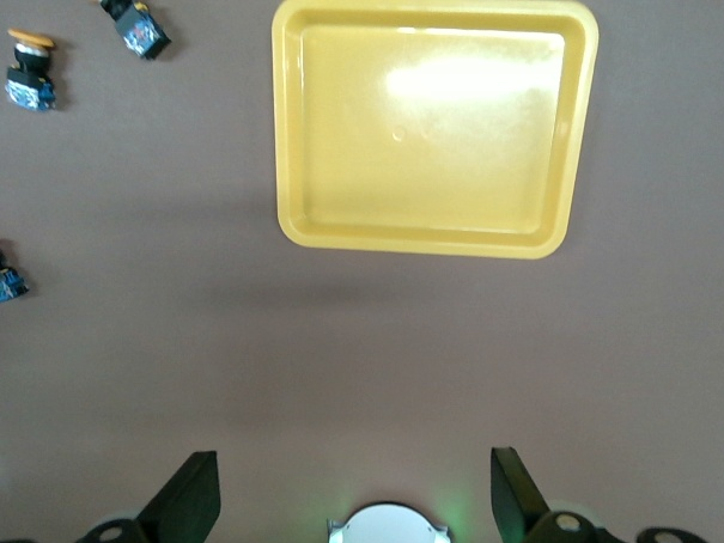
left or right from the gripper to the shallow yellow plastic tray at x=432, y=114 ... right
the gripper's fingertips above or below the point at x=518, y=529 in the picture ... above
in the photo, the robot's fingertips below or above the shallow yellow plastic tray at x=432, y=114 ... below
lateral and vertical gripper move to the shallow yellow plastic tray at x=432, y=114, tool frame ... 6.7 cm to the right, 21.3 cm up
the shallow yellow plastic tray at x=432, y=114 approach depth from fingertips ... 38.0 cm
